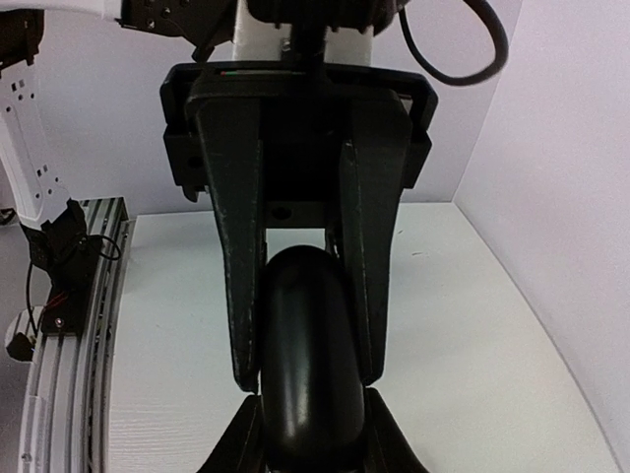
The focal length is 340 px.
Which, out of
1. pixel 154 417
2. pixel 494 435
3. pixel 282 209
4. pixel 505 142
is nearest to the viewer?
pixel 282 209

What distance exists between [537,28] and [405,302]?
57.6 cm

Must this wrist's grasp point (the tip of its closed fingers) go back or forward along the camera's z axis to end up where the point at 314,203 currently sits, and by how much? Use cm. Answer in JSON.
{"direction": "forward", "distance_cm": 4.3}

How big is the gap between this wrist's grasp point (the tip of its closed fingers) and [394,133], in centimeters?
9.0

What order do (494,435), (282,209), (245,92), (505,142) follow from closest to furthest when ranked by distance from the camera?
(245,92), (282,209), (494,435), (505,142)

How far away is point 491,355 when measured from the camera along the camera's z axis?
459 millimetres

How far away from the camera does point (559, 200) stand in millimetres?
487

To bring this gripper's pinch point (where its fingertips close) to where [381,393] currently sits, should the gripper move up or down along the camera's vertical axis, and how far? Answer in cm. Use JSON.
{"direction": "down", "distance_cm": 15.2}

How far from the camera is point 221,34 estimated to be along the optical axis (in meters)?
0.162

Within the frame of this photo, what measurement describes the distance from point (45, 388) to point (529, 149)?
2.876 feet

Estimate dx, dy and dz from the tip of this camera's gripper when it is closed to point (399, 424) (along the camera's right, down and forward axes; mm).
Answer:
(115, 183, 278)

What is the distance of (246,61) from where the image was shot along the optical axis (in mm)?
115

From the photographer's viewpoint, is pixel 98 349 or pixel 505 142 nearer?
pixel 98 349

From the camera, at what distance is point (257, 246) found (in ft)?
0.286

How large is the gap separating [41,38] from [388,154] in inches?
22.85

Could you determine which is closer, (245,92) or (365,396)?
(365,396)

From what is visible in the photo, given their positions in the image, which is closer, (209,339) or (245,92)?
(245,92)

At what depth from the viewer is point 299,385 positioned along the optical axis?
0.219ft

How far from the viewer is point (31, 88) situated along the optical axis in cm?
25.6

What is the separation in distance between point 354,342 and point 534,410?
1.665 ft

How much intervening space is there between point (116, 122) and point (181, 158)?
48.5 centimetres

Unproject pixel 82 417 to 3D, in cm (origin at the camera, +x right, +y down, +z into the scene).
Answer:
(-27.3, 21.8, 30.6)

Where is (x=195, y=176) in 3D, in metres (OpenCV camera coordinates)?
(-0.047, -0.025, 0.134)

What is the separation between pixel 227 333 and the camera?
44.3 centimetres

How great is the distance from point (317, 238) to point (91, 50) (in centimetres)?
50.4

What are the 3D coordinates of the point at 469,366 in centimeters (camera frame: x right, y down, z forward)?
(24.0, 19.2, 44.2)

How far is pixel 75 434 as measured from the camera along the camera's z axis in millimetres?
287
